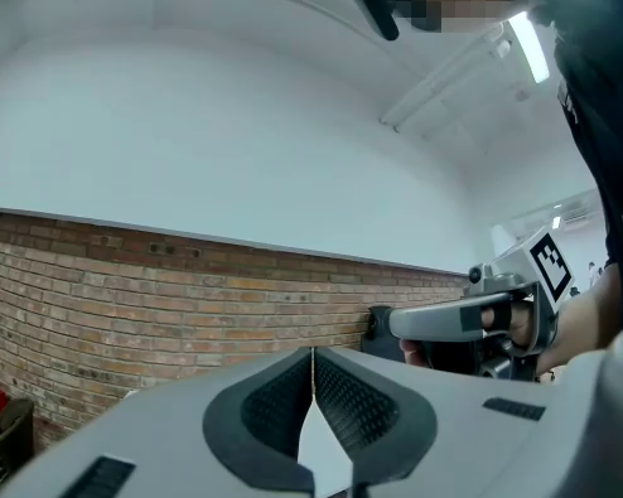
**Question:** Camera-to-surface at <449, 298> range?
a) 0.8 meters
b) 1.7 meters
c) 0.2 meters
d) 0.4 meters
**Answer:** b) 1.7 meters

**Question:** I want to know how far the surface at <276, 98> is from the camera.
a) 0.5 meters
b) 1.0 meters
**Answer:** b) 1.0 meters

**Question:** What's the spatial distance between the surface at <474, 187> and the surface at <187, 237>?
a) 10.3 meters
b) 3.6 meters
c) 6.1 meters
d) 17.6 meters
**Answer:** b) 3.6 meters

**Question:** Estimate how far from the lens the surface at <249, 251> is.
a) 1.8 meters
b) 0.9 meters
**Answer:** b) 0.9 meters

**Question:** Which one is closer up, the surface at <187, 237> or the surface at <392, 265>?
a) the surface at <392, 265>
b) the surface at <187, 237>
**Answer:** b) the surface at <187, 237>

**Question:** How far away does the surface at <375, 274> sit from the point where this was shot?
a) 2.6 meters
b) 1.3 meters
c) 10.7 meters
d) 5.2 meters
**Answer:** b) 1.3 meters

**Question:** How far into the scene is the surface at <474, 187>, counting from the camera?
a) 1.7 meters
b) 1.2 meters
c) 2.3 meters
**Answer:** c) 2.3 meters

